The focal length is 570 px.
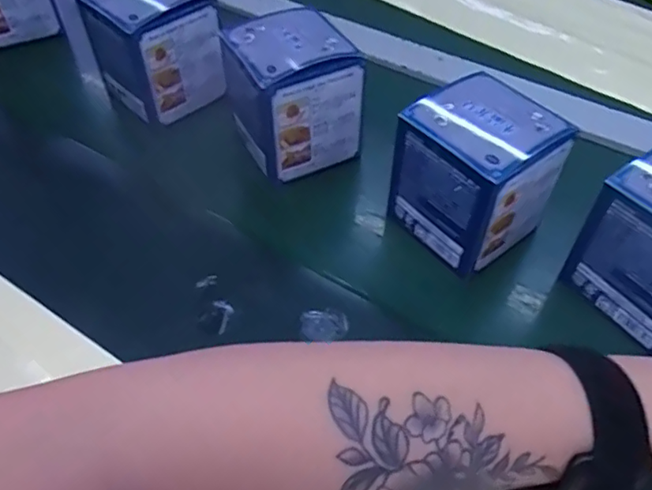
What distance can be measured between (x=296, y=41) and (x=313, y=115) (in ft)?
0.176

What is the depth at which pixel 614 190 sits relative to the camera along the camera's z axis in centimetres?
32.2

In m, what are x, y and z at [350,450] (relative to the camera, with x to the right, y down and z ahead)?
(0.007, 0.060, 0.165)

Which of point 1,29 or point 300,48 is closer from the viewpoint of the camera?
point 300,48

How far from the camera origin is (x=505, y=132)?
0.342 m

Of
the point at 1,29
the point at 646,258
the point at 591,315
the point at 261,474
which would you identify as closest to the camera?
the point at 261,474

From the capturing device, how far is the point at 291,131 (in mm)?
416

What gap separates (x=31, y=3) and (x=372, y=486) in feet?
1.919

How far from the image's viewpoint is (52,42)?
1.970ft

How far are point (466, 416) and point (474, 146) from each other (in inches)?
7.74

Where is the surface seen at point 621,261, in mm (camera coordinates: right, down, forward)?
(177, 10, 337)

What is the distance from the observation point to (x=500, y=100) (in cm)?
36.2

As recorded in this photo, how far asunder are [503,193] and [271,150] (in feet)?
0.564

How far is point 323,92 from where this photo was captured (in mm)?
403

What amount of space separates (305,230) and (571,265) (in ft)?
0.731

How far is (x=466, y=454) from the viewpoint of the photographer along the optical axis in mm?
178

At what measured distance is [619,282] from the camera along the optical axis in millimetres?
345

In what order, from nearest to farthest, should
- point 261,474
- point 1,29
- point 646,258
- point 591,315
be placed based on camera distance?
point 261,474
point 646,258
point 591,315
point 1,29

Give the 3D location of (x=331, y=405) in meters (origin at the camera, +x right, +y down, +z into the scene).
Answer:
(0.002, 0.047, 0.166)

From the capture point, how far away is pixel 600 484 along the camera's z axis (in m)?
0.310

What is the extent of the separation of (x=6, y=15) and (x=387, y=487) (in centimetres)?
58.1
